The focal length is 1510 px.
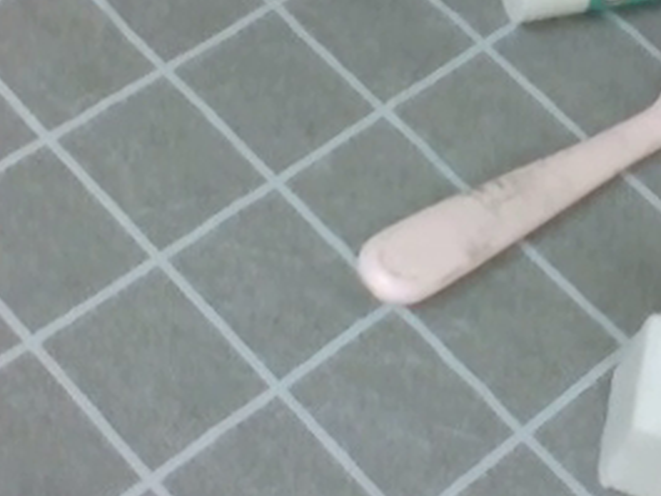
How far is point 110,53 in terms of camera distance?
0.437m

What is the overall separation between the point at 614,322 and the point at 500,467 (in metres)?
0.054

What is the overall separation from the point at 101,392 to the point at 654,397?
0.449ft

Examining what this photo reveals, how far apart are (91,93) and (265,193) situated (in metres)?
0.058

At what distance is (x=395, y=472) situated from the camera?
0.374 meters

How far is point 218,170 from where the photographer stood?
41.8 cm

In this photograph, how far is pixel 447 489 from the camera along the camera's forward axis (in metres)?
0.372

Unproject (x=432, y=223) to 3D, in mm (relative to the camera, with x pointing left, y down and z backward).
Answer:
(-27, -7, -403)

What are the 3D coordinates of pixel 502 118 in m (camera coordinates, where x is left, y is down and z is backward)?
(-0.050, -0.038, -0.434)

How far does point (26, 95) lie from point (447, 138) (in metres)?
0.118

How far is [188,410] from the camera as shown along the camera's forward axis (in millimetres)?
380

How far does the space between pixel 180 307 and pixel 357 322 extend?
46 mm

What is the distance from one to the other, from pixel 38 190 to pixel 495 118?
0.129 metres

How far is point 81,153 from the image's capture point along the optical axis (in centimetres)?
41.9

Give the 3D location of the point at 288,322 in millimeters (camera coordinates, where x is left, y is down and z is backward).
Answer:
(11, 20, -394)

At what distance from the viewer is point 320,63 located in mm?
440

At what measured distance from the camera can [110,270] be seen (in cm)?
40.0

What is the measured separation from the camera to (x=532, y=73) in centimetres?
44.4
